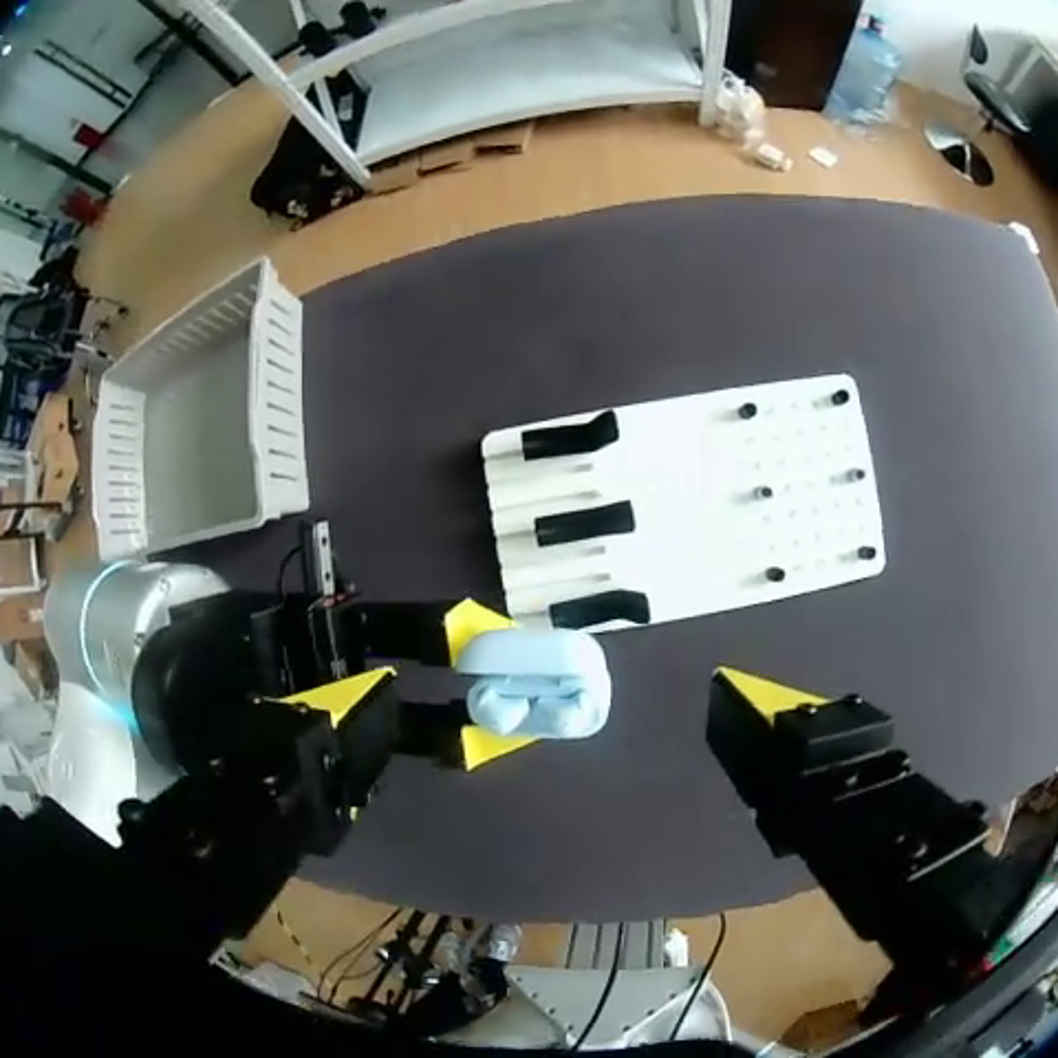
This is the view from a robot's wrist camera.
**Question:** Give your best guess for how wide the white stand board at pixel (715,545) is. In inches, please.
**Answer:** Roughly 6.3 inches.

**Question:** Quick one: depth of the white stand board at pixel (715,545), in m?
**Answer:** Roughly 0.324 metres.

